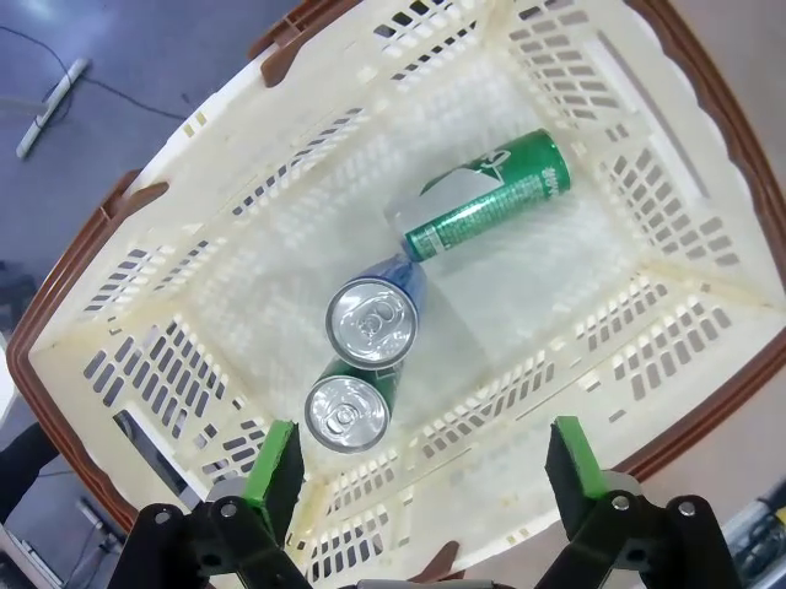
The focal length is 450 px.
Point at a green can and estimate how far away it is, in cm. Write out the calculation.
Position in the image: (489, 195)
Edges: (464, 166), (493, 224)
Size in pixels = √((493 - 464)² + (224 - 166)²) = 65 px
Real size ≈ 4.7 cm
Depth = focal length × real size / size in pixels = 450 × 4.7 / 65 = 32.5 cm
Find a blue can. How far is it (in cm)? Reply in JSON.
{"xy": [373, 319], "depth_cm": 24.0}
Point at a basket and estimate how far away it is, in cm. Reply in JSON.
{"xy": [687, 405], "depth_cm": 17.6}
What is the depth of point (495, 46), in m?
0.31
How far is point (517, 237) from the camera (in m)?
0.35
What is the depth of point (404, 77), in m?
0.29
